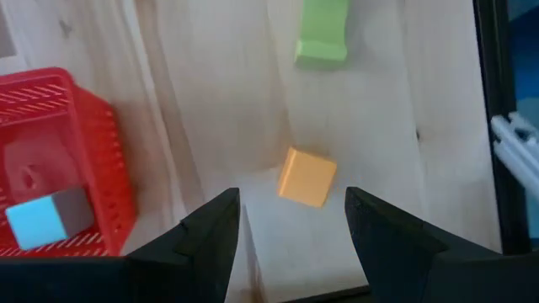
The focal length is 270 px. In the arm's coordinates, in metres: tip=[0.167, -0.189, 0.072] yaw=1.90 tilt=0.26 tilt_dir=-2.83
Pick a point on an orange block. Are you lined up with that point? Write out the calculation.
Orange block: pixel (307, 173)
Going straight down, the gripper lands at: (286, 173)
Error right in the image: about 0.014 m
Error up in the image: about 0.001 m
Image right, in the arm's axes = (cos(yaw), sin(yaw)) = (cos(1.90), sin(1.90)) = (-0.323, 0.946)
Image up, in the arm's axes = (-sin(yaw), cos(yaw)) = (-0.946, -0.323)
Move = error right * image right + error up * image up = 0.014 * (-0.323, 0.946) + 0.001 * (-0.946, -0.323) = (-0.005, 0.013) m
Goal = tip + move = (0.167, -0.189) + (-0.005, 0.013) = (0.162, -0.176) m
Distance to move = sqrt((-0.005)^2 + 0.013^2) = 0.014 m
Lined up (within 0.02 m)? 0.014 < 0.02, so yes
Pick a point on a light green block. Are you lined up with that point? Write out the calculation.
Light green block: pixel (321, 46)
Going straight down, the gripper lands at: (286, 173)
Error right in the image: about 0.021 m
Error up in the image: about 0.080 m
Image right, in the arm's axes = (cos(yaw), sin(yaw)) = (cos(1.90), sin(1.90)) = (-0.323, 0.946)
Image up, in the arm's axes = (-sin(yaw), cos(yaw)) = (-0.946, -0.323)
Move = error right * image right + error up * image up = 0.021 * (-0.323, 0.946) + 0.080 * (-0.946, -0.323) = (-0.082, -0.006) m
Goal = tip + move = (0.167, -0.189) + (-0.082, -0.006) = (0.085, -0.195) m
Distance to move = sqrt((-0.082)^2 + (-0.006)^2) = 0.082 m
Lined up (within 0.02 m)? 0.082 >= 0.02, so no
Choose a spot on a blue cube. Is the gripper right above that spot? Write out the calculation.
Blue cube: pixel (47, 219)
Going straight down, the gripper lands at: (286, 173)
Error right in the image: about -0.152 m
Error up in the image: about -0.027 m
Image right, in the arm's axes = (cos(yaw), sin(yaw)) = (cos(1.90), sin(1.90)) = (-0.323, 0.946)
Image up, in the arm's axes = (-sin(yaw), cos(yaw)) = (-0.946, -0.323)
Move = error right * image right + error up * image up = -0.152 * (-0.323, 0.946) + (-0.027) * (-0.946, -0.323) = (0.075, -0.135) m
Goal = tip + move = (0.167, -0.189) + (0.075, -0.135) = (0.242, -0.324) m
Distance to move = sqrt(0.075^2 + (-0.135)^2) = 0.154 m
Lined up (within 0.02 m)? 0.154 >= 0.02, so no
